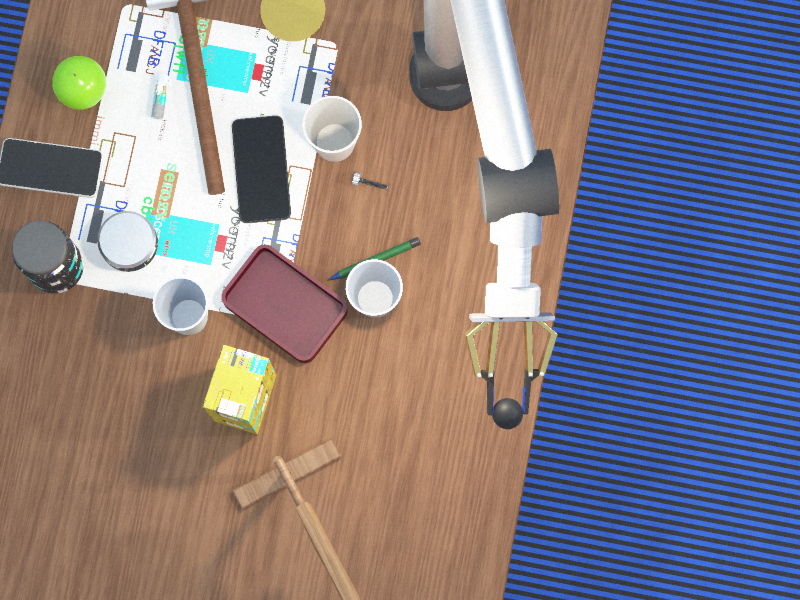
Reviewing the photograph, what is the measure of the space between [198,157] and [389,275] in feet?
1.126

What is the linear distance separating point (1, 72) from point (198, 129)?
3.429ft

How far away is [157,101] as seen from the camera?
291.3cm

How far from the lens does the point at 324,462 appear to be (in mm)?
2823

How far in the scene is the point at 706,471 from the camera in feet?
12.041

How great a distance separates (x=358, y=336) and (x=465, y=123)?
0.356 meters

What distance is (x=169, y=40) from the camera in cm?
294.9

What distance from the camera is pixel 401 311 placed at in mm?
2874

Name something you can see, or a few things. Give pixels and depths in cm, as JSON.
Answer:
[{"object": "phone", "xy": [261, 169], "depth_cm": 290.4}, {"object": "marker", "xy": [380, 257], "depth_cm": 287.6}]

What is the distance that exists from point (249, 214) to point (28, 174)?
0.331 meters

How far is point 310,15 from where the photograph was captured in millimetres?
2950

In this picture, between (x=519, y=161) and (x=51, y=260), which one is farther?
(x=51, y=260)

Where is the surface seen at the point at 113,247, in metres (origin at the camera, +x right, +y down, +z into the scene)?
(-0.414, -0.076, 2.857)

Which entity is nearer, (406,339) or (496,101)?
(496,101)

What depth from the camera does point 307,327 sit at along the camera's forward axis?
2866 millimetres

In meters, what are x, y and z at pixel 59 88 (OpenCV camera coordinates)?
(-0.495, -0.308, 2.873)

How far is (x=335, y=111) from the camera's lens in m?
2.874
